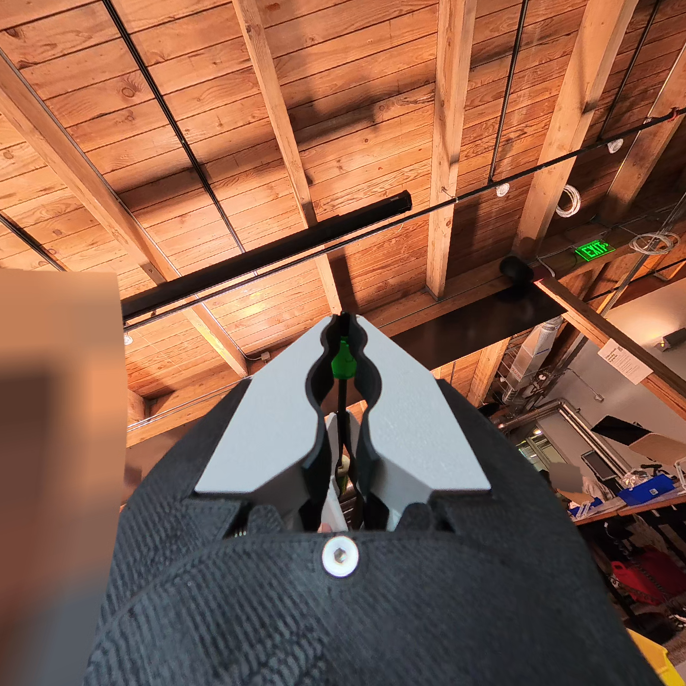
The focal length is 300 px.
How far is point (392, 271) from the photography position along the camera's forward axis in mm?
3451

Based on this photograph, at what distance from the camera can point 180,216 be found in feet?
7.54

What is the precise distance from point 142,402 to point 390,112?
3.79m

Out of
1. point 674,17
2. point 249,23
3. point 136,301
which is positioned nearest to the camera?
point 249,23

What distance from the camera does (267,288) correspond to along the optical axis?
9.938 feet

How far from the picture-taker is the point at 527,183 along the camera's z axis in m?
3.21

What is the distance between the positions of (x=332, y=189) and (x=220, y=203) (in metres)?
0.90

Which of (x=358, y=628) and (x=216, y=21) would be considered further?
(x=216, y=21)

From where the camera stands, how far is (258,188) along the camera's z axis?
233.7 centimetres

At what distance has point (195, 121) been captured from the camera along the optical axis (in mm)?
1937

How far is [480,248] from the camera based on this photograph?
3.66m

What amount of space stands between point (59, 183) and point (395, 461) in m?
2.81

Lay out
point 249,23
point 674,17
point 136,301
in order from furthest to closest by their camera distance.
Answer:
point 674,17
point 136,301
point 249,23

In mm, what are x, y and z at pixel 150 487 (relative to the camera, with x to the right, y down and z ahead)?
(-41, 31, 65)

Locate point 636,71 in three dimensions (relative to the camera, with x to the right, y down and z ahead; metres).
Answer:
(2.653, -2.452, 2.707)

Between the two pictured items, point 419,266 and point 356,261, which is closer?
point 356,261

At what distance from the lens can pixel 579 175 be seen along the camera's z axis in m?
3.33

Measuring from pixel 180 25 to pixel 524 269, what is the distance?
11.417 ft

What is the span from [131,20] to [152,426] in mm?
3343

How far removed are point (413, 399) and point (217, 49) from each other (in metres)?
2.48

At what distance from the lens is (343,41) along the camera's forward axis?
1.90m

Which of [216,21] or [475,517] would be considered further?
[216,21]

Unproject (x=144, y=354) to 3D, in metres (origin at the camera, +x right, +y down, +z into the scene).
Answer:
(-2.018, 0.114, 3.084)
